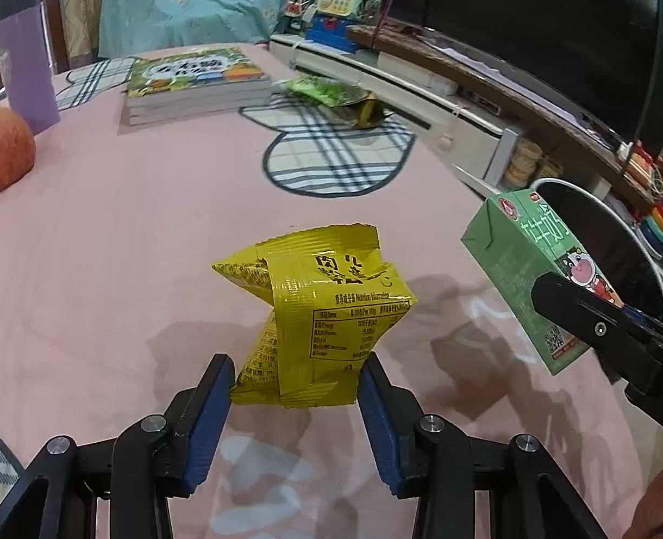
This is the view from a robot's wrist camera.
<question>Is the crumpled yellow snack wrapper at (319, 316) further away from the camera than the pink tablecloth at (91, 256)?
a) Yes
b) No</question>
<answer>b</answer>
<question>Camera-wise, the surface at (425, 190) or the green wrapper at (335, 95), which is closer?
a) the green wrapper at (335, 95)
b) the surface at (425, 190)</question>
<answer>b</answer>
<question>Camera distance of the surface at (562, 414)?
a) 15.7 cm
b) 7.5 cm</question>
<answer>a</answer>
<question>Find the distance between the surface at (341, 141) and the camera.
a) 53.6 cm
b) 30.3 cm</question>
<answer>b</answer>
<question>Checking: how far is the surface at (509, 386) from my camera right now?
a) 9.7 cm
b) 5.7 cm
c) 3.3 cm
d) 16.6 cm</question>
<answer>d</answer>
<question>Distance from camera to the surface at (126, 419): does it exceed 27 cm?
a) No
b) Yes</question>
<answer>a</answer>
